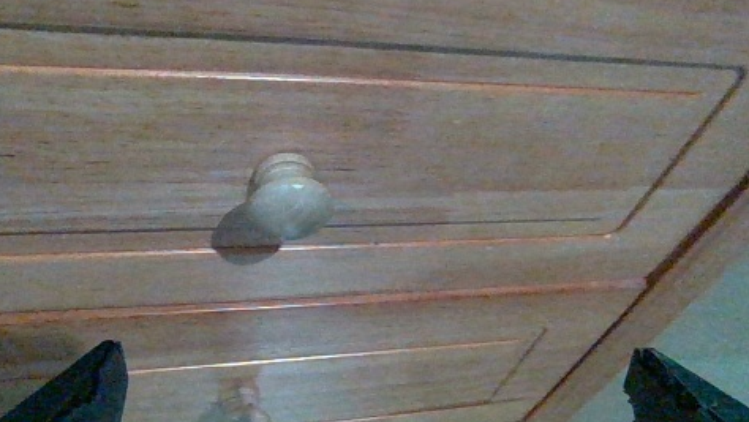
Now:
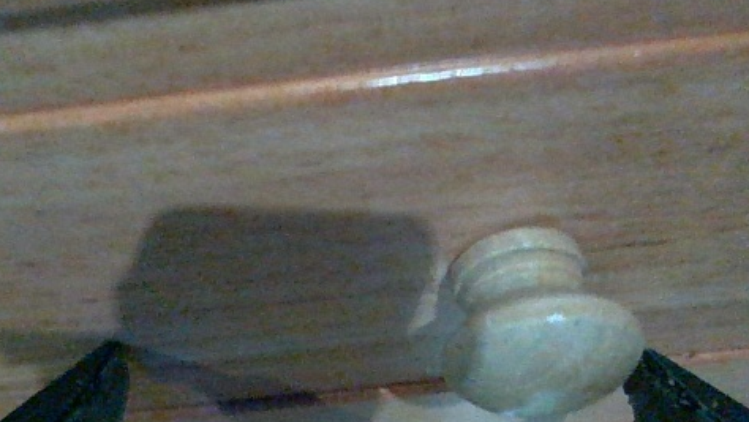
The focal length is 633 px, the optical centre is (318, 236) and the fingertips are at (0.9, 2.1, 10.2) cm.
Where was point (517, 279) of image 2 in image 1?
[282, 173]
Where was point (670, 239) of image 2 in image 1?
[355, 168]
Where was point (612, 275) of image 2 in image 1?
[330, 185]
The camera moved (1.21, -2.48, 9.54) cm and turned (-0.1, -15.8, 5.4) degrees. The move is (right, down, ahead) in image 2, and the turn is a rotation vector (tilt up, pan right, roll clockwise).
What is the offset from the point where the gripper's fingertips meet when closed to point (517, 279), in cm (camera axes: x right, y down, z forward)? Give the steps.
In image 1: (282, 173)
Lens distortion: small
Corrected for the turn = (282, 173) rotated by (0.1, 15.8, -5.4) degrees = (453, 166)
Parallax in y = 166 - 279 = -113 px
Pixels from centre = 166 - 236 = -70 px
Depth = (focal length × move down - pixels from centre × move ahead) / parallax = (633 × (-2.48) - (-70) × 9.54) / (-113) = (-1569.84 - (-667.8)) / (-113) = -902.04 / (-113) = 8.0 cm
Right of the camera = (x - centre x) × depth / focal length = (517 - 318) × 8.0 / 633 = 2.5 cm
Down from the camera = (y - centre y) × depth / focal length = (279 - 236) × 8.0 / 633 = 0.5 cm
From the fingertips = (right, down, depth) - fingertips = (2.5, 0.5, 8.0) - (0.9, 2.1, 10.2) = (1.6, -1.6, -2.2) cm
Would the fingertips close on that exact spot? no
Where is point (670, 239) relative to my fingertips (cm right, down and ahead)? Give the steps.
In image 1: (355, 168)
Lens distortion: small
Corrected for the turn = (355, 168) rotated by (0.1, 15.8, -5.4) degrees = (530, 151)
Parallax in x = 530 - 670 = -140 px
Pixels from centre = 530 - 318 = 212 px
Depth = (focal length × move right - pixels from centre × move ahead) / parallax = (633 × 1.21 - 212 × 9.54) / (-140) = (765.93 - 2022.48) / (-140) = -1256.55 / (-140) = 9.0 cm
Right of the camera = (x - centre x) × depth / focal length = (670 - 318) × 9.0 / 633 = 5.0 cm
Down from the camera = (y - centre y) × depth / focal length = (239 - 236) × 9.0 / 633 = 0.0 cm
From the fingertips = (right, down, depth) - fingertips = (5.0, 0.0, 9.0) - (0.9, 2.1, 10.2) = (4.1, -2.1, -1.2) cm
Would the fingertips close on that exact spot? no
